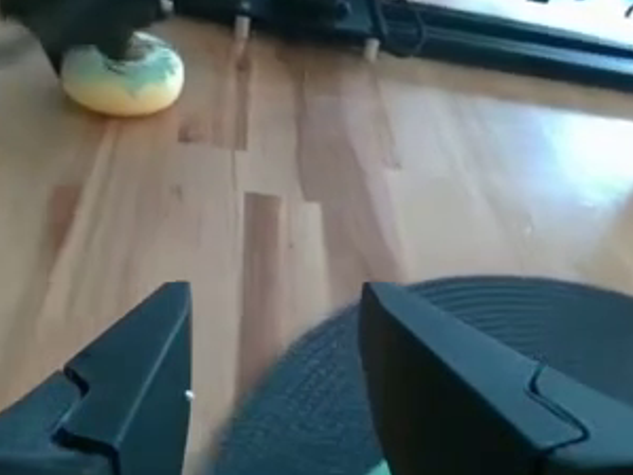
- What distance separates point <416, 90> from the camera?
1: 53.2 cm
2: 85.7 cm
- 1
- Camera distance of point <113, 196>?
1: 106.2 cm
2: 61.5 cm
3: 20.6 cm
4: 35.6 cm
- 4
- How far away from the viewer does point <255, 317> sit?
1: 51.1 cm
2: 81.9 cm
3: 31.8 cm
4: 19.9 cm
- 3
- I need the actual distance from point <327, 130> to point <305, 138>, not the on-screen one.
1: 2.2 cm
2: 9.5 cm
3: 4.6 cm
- 1
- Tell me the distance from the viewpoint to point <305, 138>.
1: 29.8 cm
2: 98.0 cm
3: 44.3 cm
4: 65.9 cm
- 3
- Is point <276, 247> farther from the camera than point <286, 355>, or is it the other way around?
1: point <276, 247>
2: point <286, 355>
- 1
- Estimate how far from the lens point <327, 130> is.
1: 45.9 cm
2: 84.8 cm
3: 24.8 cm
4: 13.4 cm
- 1
